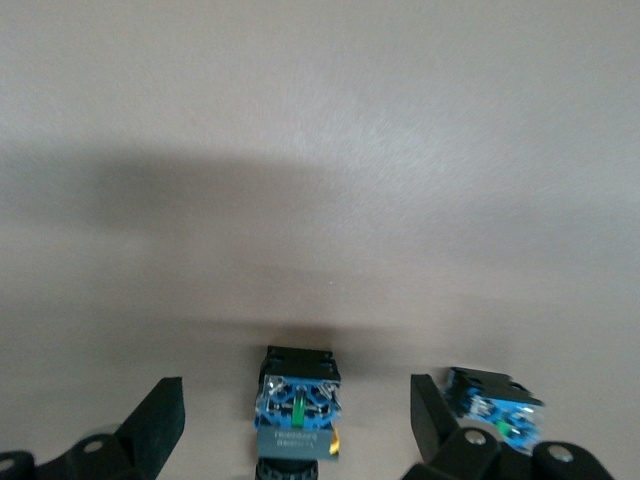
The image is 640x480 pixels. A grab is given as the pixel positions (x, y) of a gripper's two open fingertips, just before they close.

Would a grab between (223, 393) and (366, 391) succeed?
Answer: Yes

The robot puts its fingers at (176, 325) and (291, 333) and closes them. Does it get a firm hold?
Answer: No

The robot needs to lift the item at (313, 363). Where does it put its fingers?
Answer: [[232, 391], [357, 392]]

